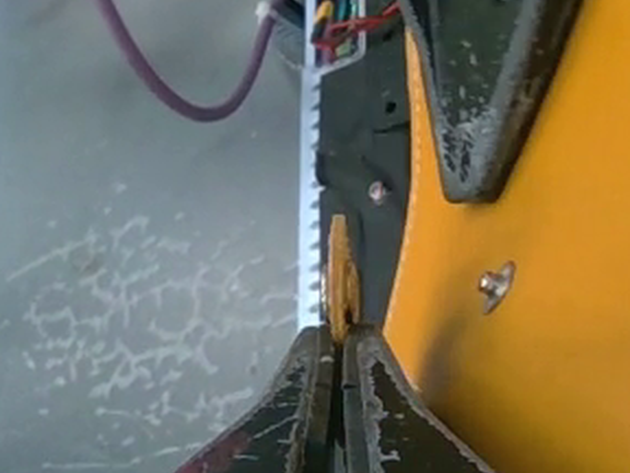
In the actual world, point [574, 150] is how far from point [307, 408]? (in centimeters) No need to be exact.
roughly 6 cm
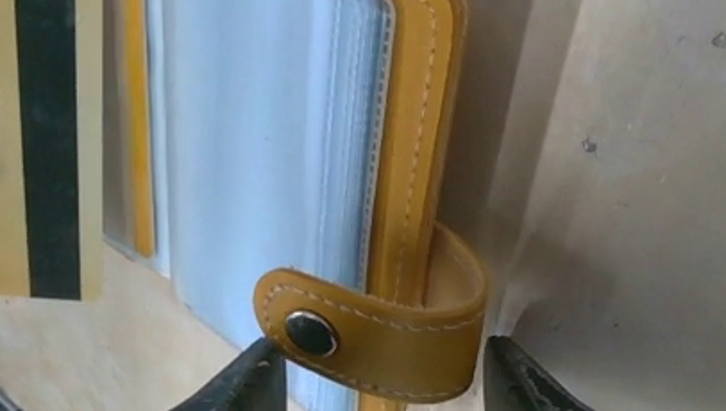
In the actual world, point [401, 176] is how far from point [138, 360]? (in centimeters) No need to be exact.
roughly 16 cm
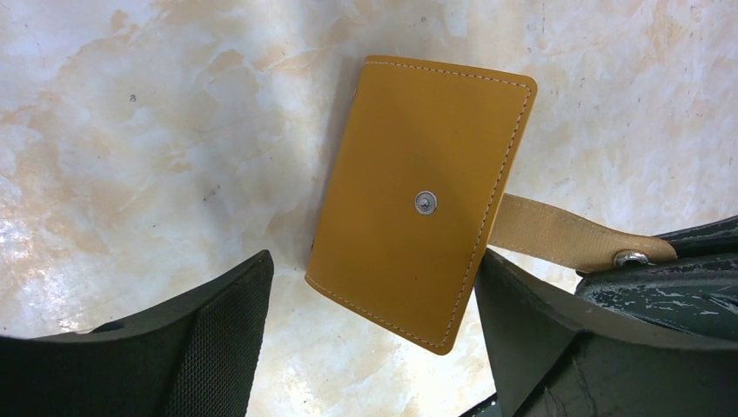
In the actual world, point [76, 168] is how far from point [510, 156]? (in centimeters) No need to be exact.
roughly 15 cm
